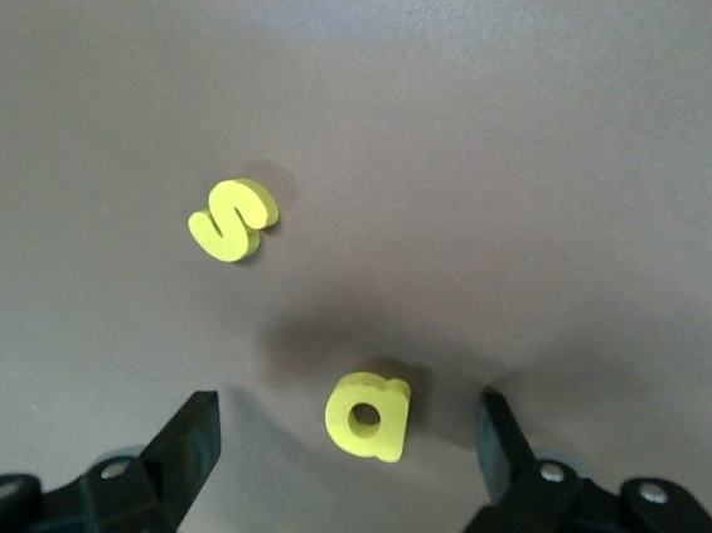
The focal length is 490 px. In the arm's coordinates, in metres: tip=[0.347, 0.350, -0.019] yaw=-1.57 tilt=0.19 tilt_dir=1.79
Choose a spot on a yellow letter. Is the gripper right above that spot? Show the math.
Yellow letter: at (379, 439)
Spot straight below the gripper: (352, 410)
Offset right in the picture ≈ 0.012 m
Offset up in the picture ≈ 0.000 m
Picture right, in the arm's axes = (cos(yaw), sin(yaw)) = (cos(-1.57), sin(-1.57)) = (0.001, -1.000)
Picture up, in the arm's axes = (-sin(yaw), cos(yaw)) = (1.000, 0.001)
Move = offset right × picture right + offset up × picture up = 0.012 × (0.001, -1.000) + 0.000 × (1.000, 0.001) = (0.000, -0.012) m
New position = tip + move = (0.347, 0.350) + (0.000, -0.012) = (0.347, 0.338) m
Distance to move = √(0.000² + (-0.012)²) = 0.012 m
Lined up (within 0.02 m)? 0.012 < 0.02, so yes
